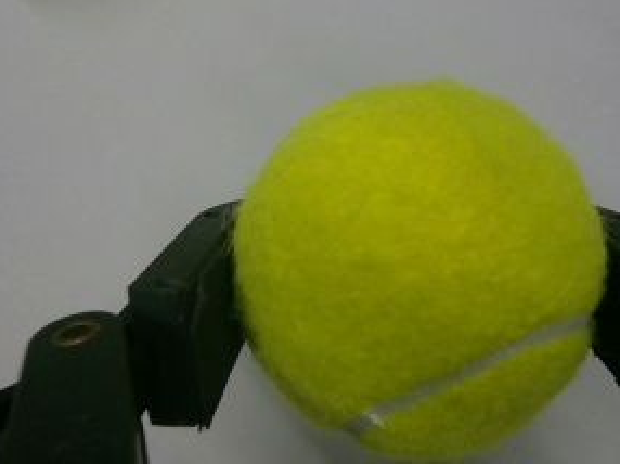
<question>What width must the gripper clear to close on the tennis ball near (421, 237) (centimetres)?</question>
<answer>6.0 cm</answer>
